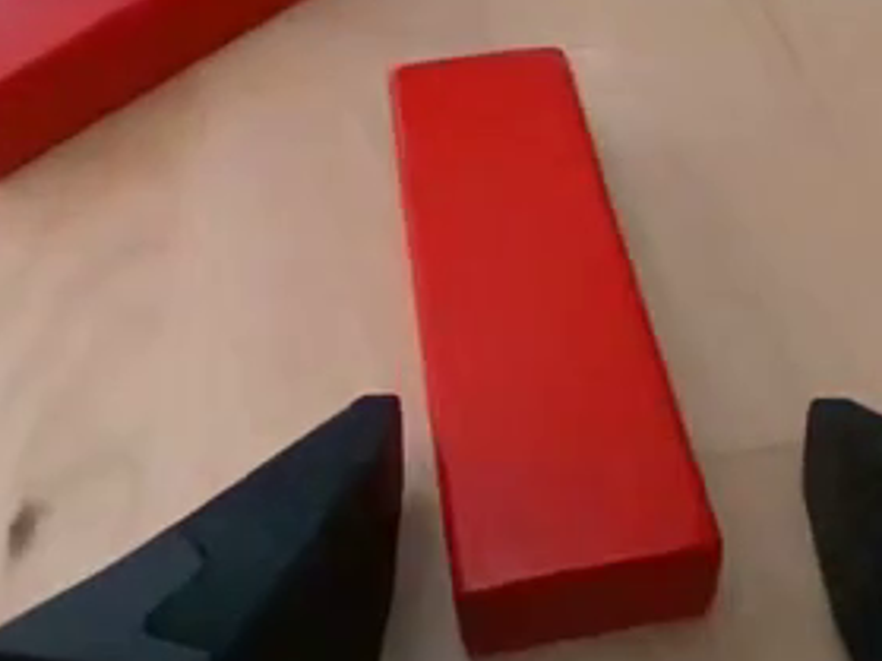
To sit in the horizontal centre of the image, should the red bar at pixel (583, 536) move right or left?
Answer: left
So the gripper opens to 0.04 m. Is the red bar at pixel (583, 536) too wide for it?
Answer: No
